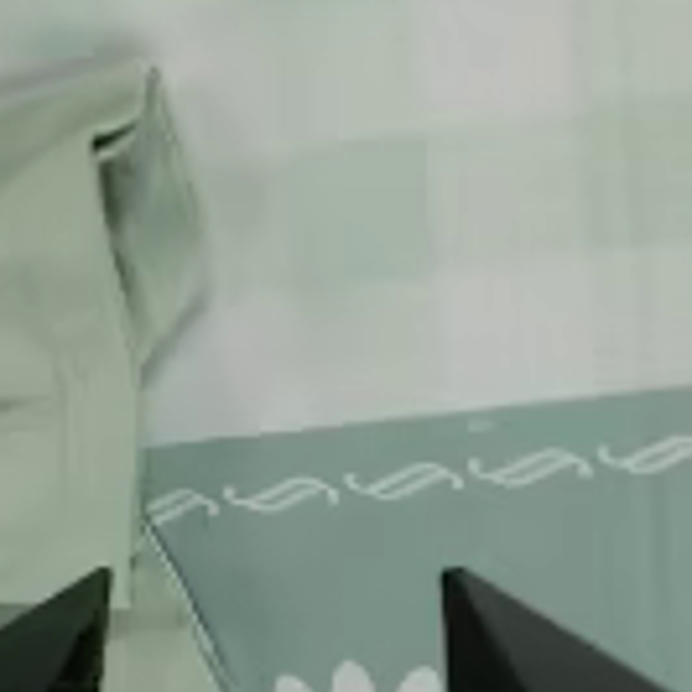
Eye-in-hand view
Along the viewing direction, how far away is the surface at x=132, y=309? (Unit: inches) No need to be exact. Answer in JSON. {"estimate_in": 13}
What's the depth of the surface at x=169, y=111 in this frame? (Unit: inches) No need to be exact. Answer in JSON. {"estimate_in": 13}
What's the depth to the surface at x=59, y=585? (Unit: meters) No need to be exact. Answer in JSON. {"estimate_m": 0.35}
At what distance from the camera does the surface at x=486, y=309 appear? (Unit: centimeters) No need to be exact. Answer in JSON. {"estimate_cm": 33}
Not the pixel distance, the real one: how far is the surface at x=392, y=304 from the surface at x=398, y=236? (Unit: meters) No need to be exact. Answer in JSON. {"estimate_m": 0.02}
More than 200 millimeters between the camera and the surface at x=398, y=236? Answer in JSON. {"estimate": true}
